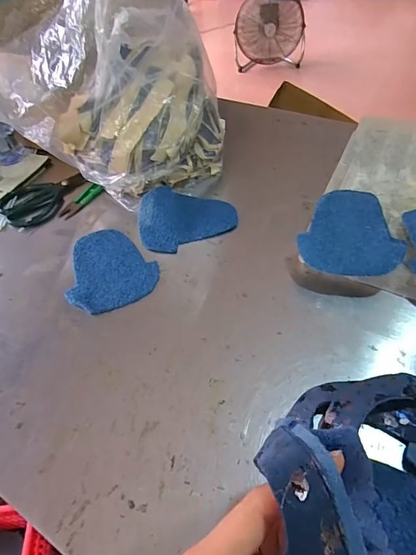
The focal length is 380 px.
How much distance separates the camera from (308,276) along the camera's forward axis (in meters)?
0.52

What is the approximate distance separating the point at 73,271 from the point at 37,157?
0.36m

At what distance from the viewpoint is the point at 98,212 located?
66.1cm

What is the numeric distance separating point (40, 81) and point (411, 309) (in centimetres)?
58.5

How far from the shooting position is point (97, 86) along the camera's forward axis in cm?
59.0

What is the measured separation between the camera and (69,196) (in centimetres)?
70.8

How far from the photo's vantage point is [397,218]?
545 millimetres

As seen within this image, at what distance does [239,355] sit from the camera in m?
0.46

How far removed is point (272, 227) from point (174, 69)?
1.026ft

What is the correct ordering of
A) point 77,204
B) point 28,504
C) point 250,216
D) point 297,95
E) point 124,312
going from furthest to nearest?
1. point 297,95
2. point 77,204
3. point 250,216
4. point 124,312
5. point 28,504

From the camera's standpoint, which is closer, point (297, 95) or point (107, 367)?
point (107, 367)

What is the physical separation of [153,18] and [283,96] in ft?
5.32

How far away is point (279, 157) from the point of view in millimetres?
740

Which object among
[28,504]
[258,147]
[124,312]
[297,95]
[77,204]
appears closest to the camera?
[28,504]

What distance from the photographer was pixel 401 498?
1.078 ft

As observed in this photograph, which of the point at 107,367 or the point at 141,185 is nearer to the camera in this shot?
the point at 107,367

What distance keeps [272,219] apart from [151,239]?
193mm

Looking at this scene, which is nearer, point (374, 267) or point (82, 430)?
point (82, 430)

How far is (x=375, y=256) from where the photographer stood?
47.7 centimetres

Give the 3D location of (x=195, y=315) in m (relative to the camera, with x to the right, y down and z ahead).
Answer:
(-0.017, 0.049, 0.498)

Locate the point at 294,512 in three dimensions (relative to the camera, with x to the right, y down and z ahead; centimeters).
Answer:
(3.4, 9.4, 15.2)

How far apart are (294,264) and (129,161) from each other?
0.31 meters

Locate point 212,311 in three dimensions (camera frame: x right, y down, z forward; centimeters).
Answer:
(0.6, 4.4, 50.0)
